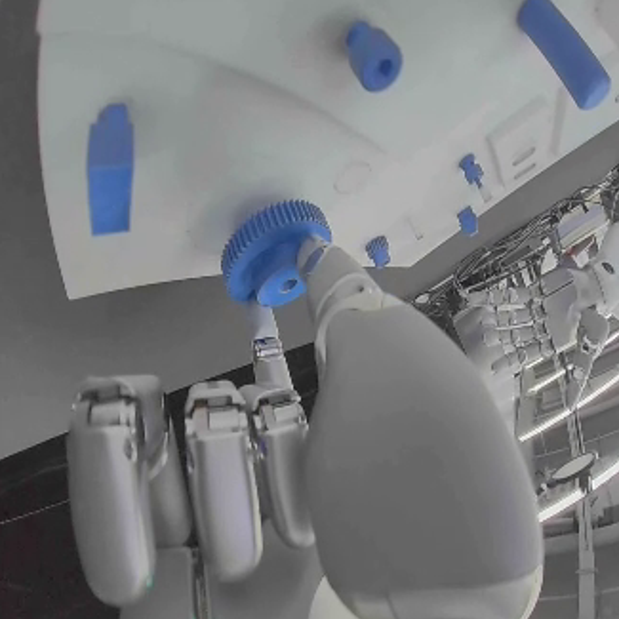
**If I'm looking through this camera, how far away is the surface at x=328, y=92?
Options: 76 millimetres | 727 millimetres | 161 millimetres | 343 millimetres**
76 millimetres

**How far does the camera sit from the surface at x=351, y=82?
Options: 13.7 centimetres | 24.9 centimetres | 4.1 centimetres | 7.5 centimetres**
7.5 centimetres

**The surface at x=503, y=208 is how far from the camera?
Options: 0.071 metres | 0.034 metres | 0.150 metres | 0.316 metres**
0.316 metres

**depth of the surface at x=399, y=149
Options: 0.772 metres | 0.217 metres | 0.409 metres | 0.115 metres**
0.115 metres

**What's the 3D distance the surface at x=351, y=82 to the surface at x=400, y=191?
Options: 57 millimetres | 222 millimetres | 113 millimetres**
113 millimetres

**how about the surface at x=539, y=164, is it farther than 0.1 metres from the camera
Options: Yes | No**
Yes

